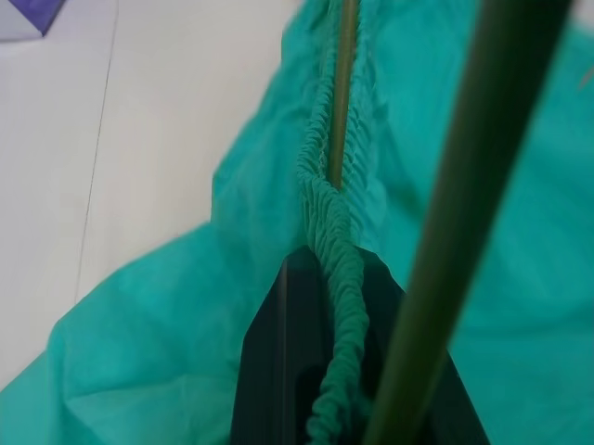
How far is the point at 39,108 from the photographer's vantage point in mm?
288

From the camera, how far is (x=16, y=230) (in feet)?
0.769

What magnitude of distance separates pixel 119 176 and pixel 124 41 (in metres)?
0.139

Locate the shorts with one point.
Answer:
(185,351)

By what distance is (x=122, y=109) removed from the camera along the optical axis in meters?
0.261

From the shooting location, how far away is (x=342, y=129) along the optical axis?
4.35 inches

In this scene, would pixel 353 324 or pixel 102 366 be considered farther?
pixel 102 366

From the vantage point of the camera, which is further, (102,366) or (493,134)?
(102,366)

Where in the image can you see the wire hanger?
[463, 204]

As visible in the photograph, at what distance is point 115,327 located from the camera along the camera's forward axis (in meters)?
0.175

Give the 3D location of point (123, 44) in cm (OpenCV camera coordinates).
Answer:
(-13.8, -14.8, 29.7)

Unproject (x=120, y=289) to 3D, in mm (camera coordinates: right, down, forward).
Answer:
(-87, 32, 185)

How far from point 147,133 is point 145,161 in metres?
0.024

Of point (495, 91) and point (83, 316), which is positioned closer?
point (495, 91)

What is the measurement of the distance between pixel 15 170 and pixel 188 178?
144 millimetres

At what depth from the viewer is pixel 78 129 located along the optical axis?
265mm

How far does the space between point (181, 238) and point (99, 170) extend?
9.2cm

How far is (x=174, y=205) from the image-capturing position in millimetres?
213

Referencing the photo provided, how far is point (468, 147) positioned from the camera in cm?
4.3
